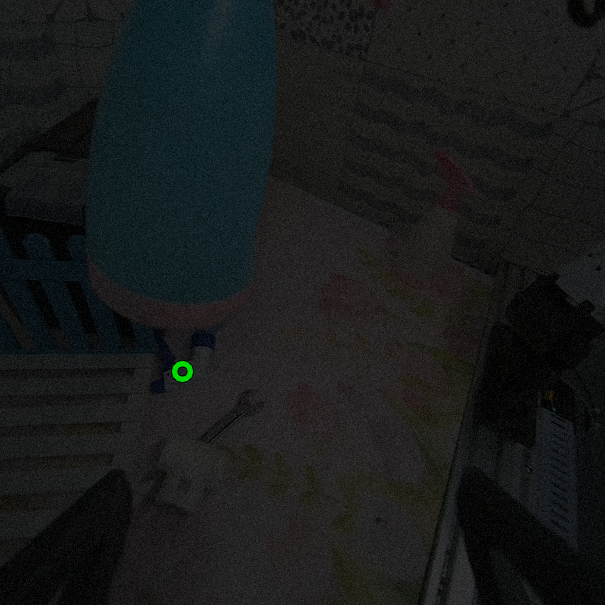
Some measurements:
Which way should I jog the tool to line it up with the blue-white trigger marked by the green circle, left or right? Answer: left
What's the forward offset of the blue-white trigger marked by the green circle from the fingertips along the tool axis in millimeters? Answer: 263 mm forward.
